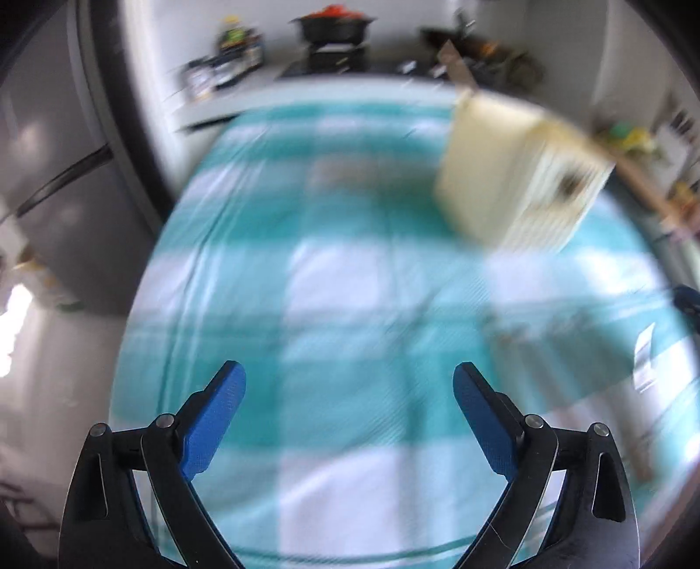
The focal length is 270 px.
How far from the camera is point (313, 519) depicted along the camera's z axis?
11.8 cm

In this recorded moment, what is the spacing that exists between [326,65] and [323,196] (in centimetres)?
61.4

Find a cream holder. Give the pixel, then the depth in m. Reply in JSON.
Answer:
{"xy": [520, 174], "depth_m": 0.164}

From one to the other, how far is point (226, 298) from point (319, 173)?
0.642 feet

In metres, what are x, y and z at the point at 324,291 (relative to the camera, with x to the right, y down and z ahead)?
(-0.018, 0.001, 0.213)

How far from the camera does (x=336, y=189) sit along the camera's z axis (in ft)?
0.96

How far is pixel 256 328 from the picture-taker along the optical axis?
19.3cm

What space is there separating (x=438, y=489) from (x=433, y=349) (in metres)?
0.10

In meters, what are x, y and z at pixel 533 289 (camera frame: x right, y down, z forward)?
(0.178, -0.001, 0.215)

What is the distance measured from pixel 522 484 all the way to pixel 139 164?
0.78 meters

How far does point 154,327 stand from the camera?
190 mm

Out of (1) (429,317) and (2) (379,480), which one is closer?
(2) (379,480)

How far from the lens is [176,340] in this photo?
18.5 cm

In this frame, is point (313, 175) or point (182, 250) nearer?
point (182, 250)

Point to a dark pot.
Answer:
(334,24)

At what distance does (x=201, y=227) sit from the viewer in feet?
0.85

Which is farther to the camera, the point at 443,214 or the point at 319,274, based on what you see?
the point at 443,214

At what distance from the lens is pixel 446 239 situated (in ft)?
0.81

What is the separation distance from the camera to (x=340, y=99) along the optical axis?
485mm
